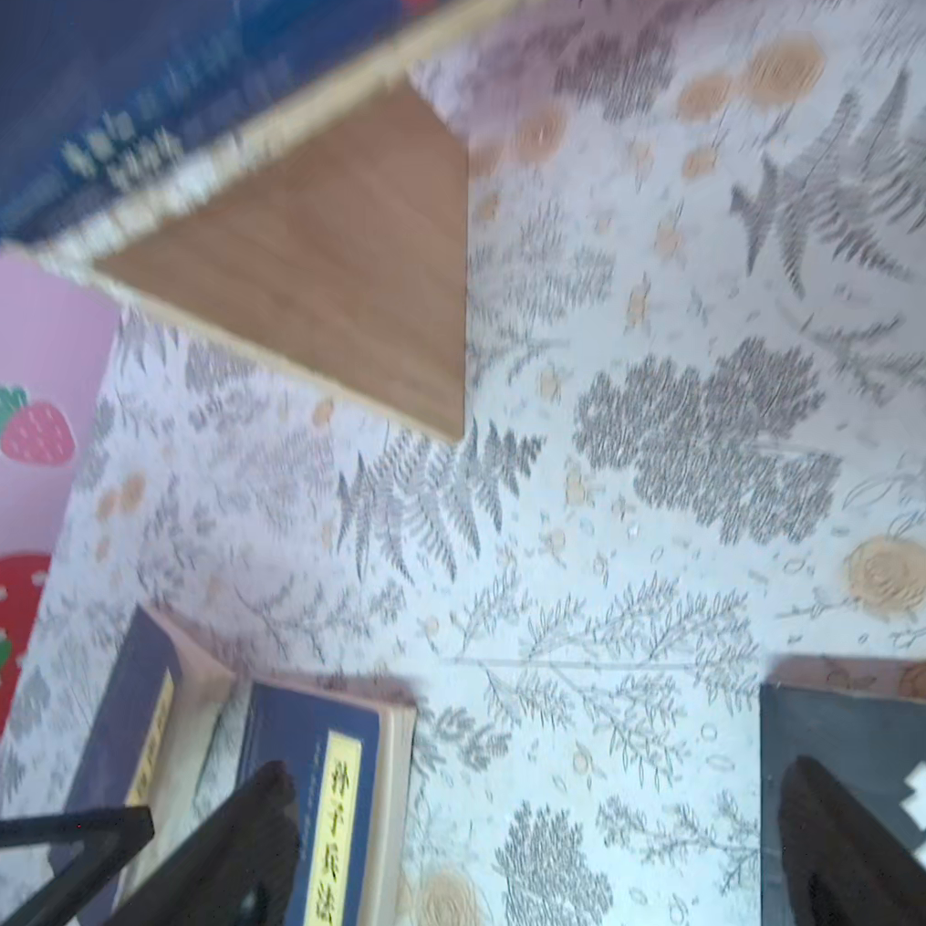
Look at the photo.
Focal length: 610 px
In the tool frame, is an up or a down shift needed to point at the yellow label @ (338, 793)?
down
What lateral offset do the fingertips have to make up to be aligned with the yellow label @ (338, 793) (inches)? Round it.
left: 4 in
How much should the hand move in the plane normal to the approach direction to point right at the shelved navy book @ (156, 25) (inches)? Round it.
left: 3 in; up: 4 in
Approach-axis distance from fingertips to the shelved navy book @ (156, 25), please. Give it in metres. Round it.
around 0.10 m
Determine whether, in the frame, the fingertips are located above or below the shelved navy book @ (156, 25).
below
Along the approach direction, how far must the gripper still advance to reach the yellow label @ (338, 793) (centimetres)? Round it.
around 15 cm
